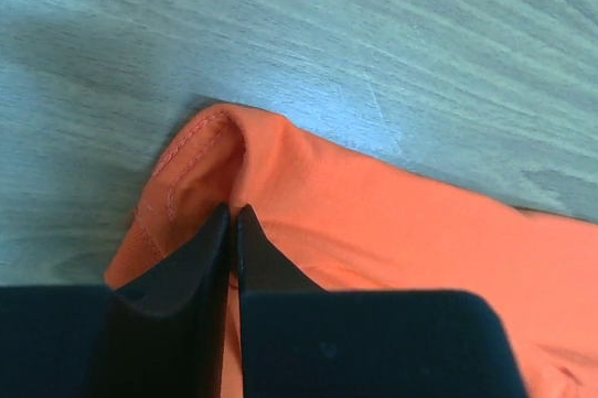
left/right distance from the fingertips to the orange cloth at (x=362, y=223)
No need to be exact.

Right 2 in.

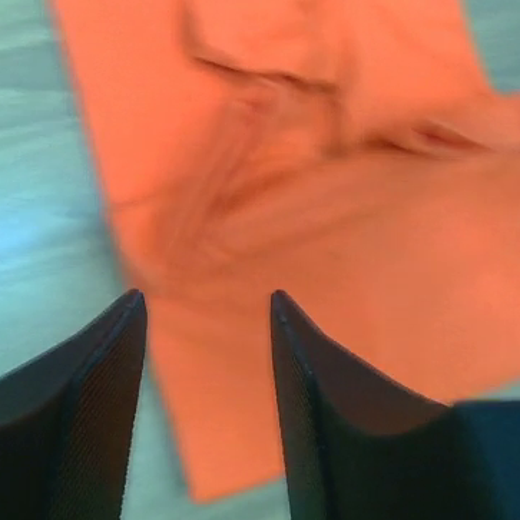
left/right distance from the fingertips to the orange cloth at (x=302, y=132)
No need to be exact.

Right 2 in.

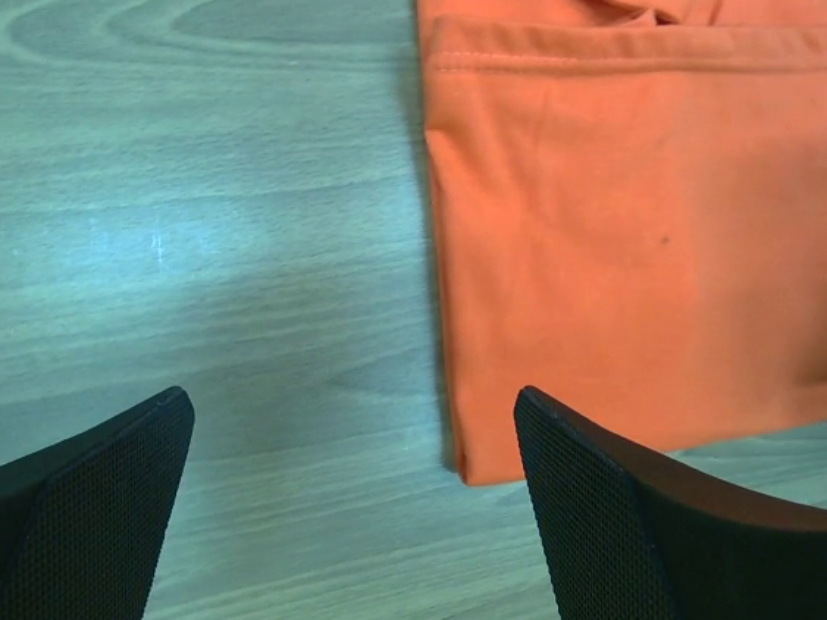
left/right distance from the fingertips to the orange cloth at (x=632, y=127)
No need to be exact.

Right 5 in.

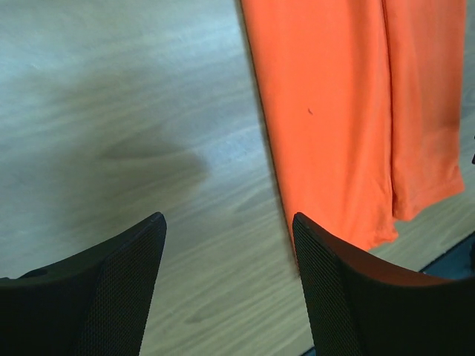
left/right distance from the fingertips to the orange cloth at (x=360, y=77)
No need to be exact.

Right 4 in.

